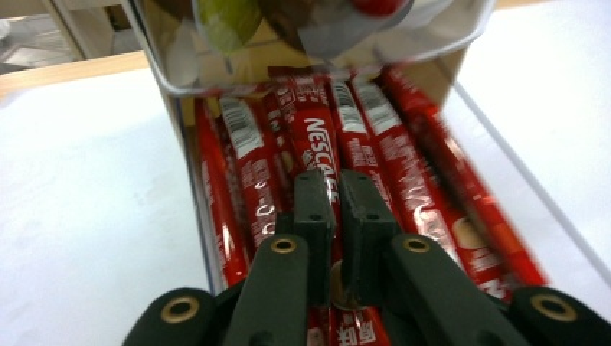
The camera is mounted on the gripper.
The range from the camera to the spot at x=98, y=268 is 17.2 centimetres.
The distance between the camera and the red coffee stick at pixel x=317, y=144 comes out to 11.1 centimetres.
By my estimate, the spot at x=2, y=229 is 18.9 centimetres from the camera.
Along the camera's viewing axis, the spot at x=26, y=48 is 150.8 centimetres out.
